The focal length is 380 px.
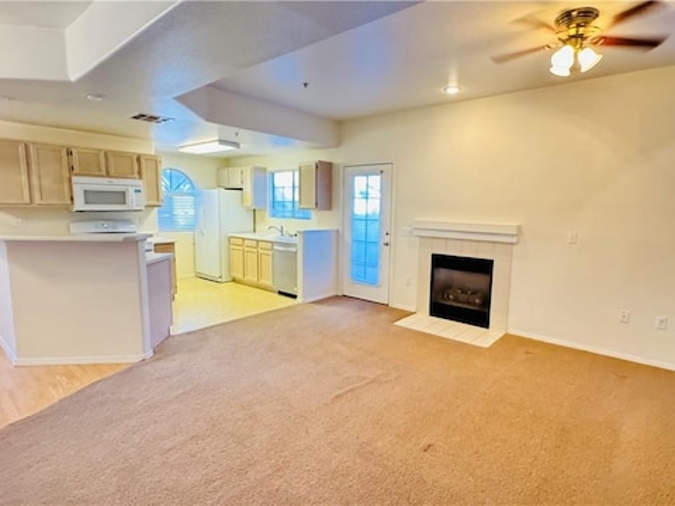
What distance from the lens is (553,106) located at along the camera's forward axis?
361 cm

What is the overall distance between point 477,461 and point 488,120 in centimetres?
345

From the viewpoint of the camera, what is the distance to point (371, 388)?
9.67ft

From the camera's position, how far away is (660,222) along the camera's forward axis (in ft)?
10.2

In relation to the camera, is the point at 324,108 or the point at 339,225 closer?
the point at 324,108

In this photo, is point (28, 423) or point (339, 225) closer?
point (28, 423)

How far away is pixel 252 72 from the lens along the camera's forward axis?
3529 mm

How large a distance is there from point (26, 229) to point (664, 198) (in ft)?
22.2

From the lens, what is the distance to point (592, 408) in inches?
101

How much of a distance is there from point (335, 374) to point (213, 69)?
2.46 meters

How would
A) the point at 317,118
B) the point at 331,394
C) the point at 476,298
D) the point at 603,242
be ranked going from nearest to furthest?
the point at 331,394
the point at 603,242
the point at 476,298
the point at 317,118

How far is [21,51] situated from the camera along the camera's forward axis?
2.97m

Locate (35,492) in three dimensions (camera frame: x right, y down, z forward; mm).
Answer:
(-1463, 1175, 2003)

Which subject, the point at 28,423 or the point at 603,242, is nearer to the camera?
the point at 28,423

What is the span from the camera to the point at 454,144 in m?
4.39

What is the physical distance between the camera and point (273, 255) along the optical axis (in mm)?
6030

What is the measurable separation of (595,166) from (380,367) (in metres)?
2.77

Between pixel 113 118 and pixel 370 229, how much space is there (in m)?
3.28

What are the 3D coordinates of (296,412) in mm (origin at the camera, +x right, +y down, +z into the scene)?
(-273, 1101, 2652)

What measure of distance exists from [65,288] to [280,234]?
11.6ft

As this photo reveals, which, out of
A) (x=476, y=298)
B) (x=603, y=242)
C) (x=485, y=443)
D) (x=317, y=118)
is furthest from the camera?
(x=317, y=118)

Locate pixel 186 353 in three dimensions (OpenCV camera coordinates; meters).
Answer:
(-1.39, 0.94, 3.69)

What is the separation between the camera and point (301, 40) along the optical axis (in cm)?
210
